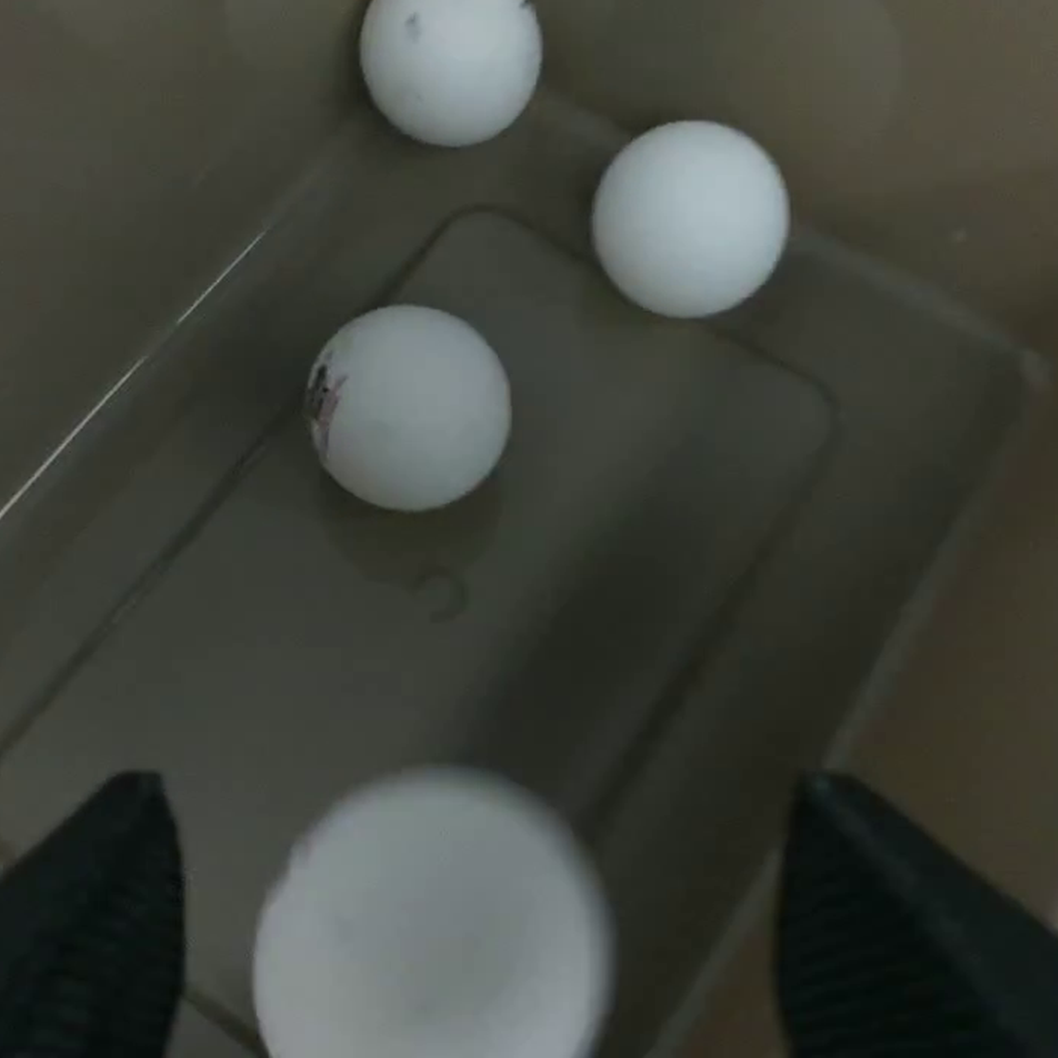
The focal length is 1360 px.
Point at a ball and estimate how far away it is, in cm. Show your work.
Position in the image: (687, 210)
Opposite edges: (592, 219), (788, 219)
Apparent span = 788 − 592 = 196 px
Real span ≈ 4.0 cm
Depth = focal length × real span / apparent span = 1360 × 4.0 / 196 = 27.8 cm
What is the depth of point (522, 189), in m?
0.321
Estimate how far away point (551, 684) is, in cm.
27.0
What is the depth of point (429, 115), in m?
0.299
